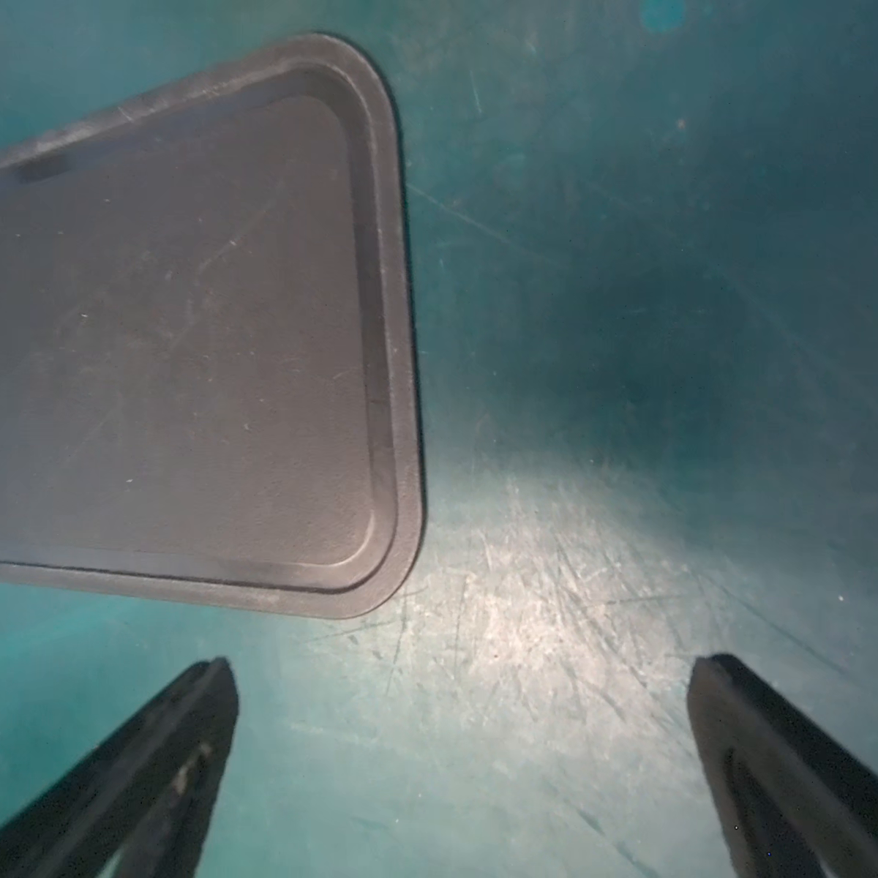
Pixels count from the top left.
lateral delta fingertips to the cutting board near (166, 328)
No need to be exact.
Left: 132 mm.
From the fingertips, how far forward (along the gripper axis) is the cutting board? No need to be exact.
150 mm.
